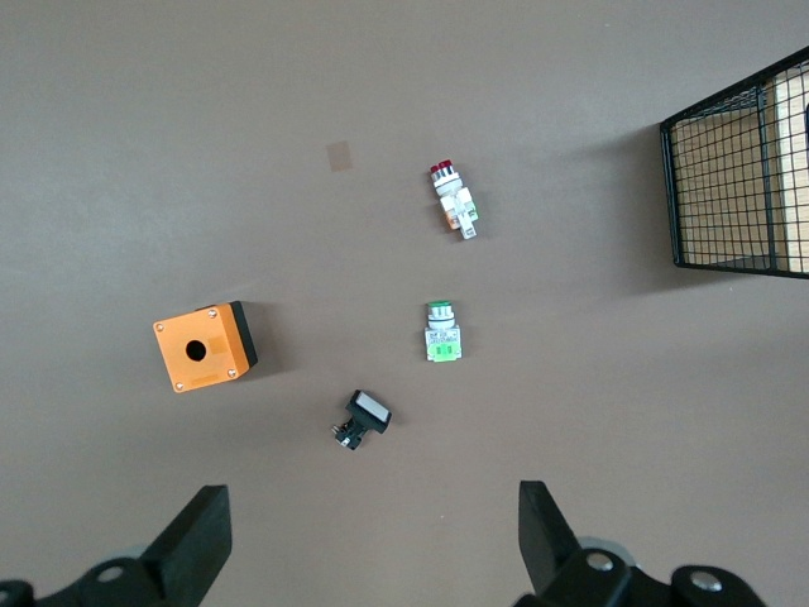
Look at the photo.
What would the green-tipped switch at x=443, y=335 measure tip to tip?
64 mm
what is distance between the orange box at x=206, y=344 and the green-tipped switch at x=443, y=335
244 mm
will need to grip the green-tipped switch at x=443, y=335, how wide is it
37 mm
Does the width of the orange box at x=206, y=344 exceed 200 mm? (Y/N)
N
